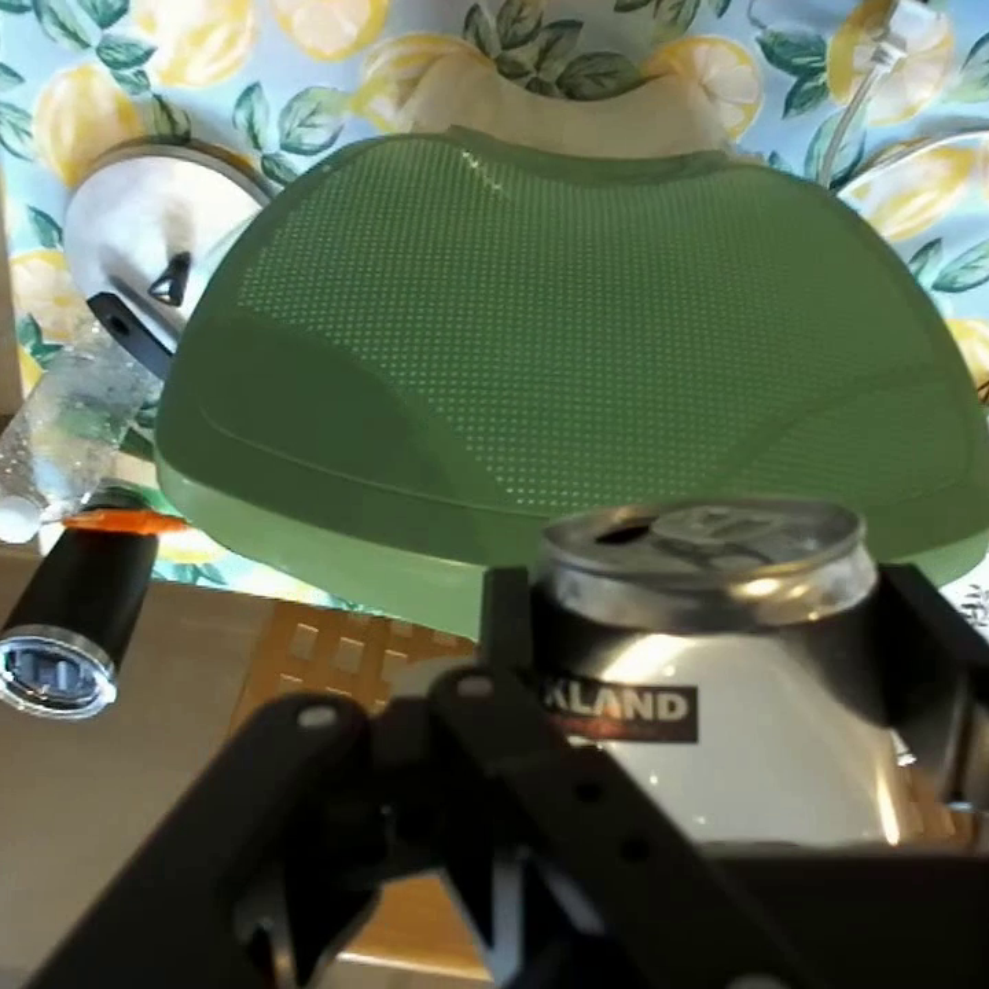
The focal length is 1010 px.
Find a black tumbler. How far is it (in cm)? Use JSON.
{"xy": [50, 668], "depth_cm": 73.2}
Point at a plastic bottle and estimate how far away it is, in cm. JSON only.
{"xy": [55, 448], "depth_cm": 65.0}
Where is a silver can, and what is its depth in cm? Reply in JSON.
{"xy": [702, 616], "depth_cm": 13.7}
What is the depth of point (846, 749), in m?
0.145
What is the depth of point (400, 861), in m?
0.117
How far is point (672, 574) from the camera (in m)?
0.139
